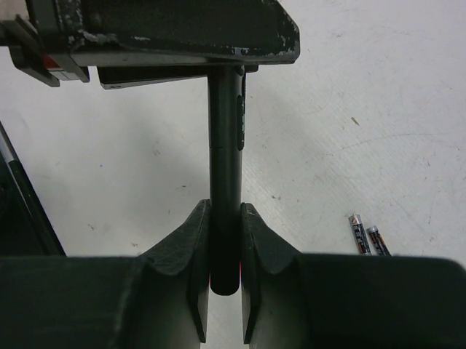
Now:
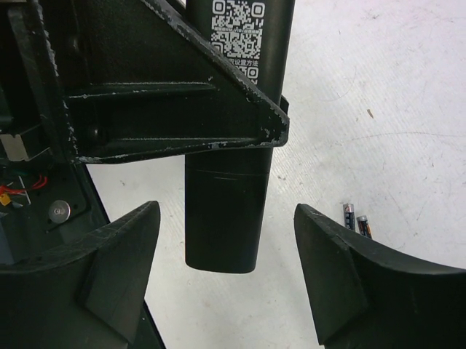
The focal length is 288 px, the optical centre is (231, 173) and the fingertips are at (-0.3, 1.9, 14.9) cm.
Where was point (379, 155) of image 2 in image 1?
[374, 161]
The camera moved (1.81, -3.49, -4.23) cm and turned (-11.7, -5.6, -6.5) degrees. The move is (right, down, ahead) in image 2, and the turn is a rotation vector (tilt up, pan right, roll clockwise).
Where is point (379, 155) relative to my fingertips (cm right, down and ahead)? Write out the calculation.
Match in image 1: (374, 161)
Lens distortion: small
Without the rotation = (374, 161) rotated by (11.7, 5.6, 6.5) degrees = (419, 118)
Parallax in x = 419 − 379 = 40 px
Pixels from centre = 419 − 231 = 188 px
Depth = (focal length × move right − pixels from centre × move ahead) ÷ parallax = (288 × 1.81 − 188 × (-4.23)) ÷ 40 = (521.28 − (-795.24)) ÷ 40 = 1316.52 ÷ 40 = 32.9 cm
Right of the camera ≈ 17.1 cm
Down from the camera ≈ -2.0 cm
Offset = (right, down, depth) − fingertips = (17.1, -2.0, 32.9) − (-0.3, 1.9, 14.9) = (17.4, -3.9, 18.0) cm
Would closing now pinch that exact spot? no
